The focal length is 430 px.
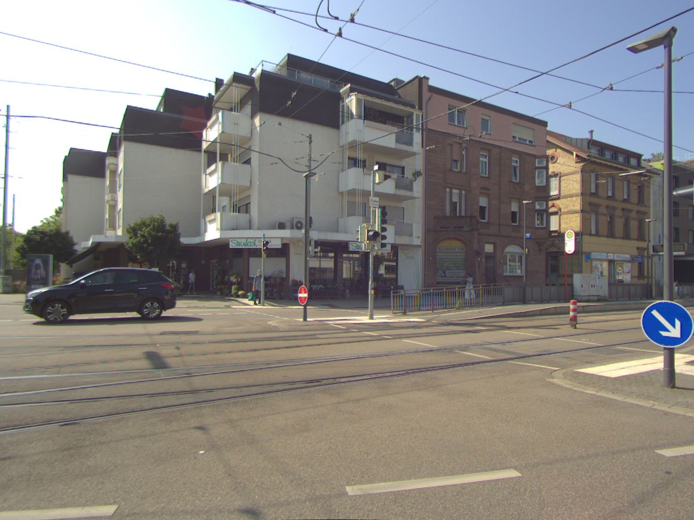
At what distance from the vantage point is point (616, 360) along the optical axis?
6118 millimetres

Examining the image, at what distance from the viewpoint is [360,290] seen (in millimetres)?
27858

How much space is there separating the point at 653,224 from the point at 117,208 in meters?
54.5

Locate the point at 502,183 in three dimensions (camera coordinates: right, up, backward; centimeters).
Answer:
(1250, 591, -3480)

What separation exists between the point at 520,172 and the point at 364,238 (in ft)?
86.0

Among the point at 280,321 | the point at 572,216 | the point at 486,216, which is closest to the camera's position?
the point at 280,321

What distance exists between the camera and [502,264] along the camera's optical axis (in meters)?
35.3

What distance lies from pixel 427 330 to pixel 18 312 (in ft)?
48.1

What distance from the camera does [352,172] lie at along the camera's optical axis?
24981mm

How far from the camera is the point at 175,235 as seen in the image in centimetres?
2512

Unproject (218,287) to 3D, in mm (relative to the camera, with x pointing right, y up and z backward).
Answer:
(-8323, -1705, -27473)

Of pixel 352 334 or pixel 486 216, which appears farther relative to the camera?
pixel 486 216

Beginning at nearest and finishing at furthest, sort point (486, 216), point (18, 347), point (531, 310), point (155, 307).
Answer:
point (18, 347) → point (155, 307) → point (531, 310) → point (486, 216)

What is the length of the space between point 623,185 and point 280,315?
147 ft

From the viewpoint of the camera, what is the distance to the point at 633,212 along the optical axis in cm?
4665

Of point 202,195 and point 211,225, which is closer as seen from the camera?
point 211,225

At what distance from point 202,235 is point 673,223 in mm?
53811

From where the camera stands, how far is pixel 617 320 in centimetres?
618

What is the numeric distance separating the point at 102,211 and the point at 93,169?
3.79 meters

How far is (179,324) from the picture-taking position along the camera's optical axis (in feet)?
39.0

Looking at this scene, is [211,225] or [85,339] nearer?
[85,339]

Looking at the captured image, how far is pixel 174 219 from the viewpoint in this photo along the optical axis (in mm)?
30635

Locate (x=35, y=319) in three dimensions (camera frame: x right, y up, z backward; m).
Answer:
(-9.87, -1.80, -13.26)
